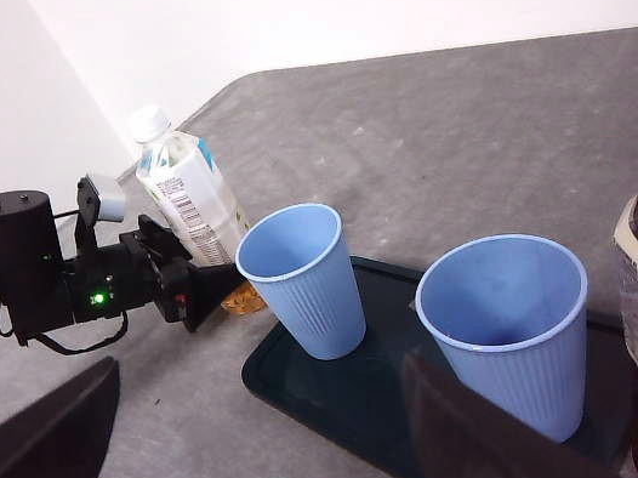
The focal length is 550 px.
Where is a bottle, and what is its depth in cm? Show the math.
Position in the image: (178, 171)
Opposite edges: (157, 204), (216, 165)
Size in the image = √((216 - 157)² + (204 - 165)²) = 71 px
Actual size ≈ 5.5 cm
Distance = focal length × actual size / size in the image = 550 × 5.5 / 71 = 42.6 cm
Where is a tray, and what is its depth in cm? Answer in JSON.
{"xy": [348, 398], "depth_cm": 38.7}
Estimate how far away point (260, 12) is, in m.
0.86
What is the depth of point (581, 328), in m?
0.26
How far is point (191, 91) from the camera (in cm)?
108.3
